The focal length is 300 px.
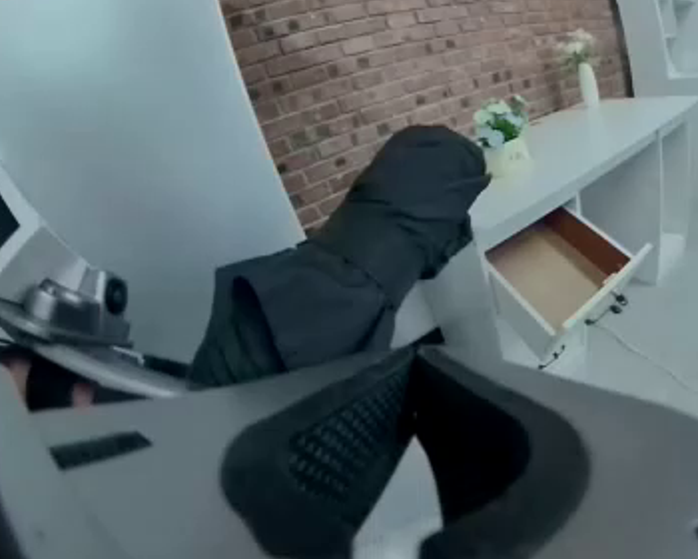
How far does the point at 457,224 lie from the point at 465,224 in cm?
1.7

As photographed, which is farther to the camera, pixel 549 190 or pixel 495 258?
pixel 495 258

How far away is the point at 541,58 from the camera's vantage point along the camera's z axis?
0.939 m

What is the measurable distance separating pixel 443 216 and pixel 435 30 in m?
1.096

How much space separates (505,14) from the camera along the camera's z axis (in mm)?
824

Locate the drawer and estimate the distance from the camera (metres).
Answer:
(561,272), 0.636 metres

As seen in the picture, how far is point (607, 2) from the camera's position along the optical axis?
0.860 m

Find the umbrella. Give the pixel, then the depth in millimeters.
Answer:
(355,252), 144 millimeters

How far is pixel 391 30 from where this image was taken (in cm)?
78.7

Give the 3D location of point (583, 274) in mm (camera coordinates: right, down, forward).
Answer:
(566, 18, 612)

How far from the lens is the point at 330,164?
93.9 cm

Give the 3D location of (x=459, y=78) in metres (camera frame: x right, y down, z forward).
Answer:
(0.398, -0.745, 0.908)

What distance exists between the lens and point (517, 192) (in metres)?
0.526

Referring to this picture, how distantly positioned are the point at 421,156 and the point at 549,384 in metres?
0.138

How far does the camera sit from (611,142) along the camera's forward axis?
0.534m

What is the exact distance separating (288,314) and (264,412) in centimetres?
5.1

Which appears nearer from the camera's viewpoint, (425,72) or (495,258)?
(495,258)

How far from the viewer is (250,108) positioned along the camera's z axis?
311 mm

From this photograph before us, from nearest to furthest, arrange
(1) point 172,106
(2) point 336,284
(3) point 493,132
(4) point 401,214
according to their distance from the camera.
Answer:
1. (2) point 336,284
2. (4) point 401,214
3. (1) point 172,106
4. (3) point 493,132
